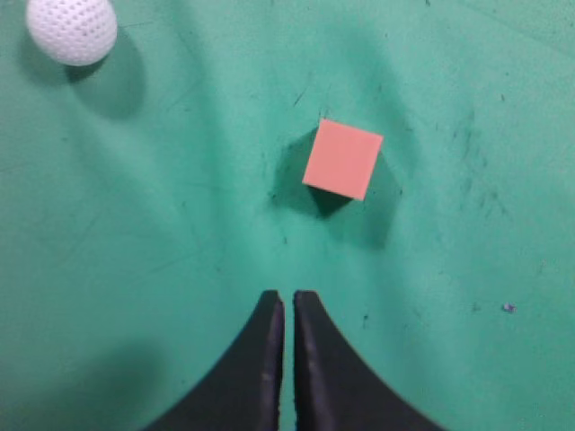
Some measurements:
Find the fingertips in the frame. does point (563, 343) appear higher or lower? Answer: Lower.
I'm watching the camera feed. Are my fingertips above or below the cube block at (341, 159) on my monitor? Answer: Below.
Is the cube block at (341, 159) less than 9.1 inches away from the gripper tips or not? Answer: Yep.
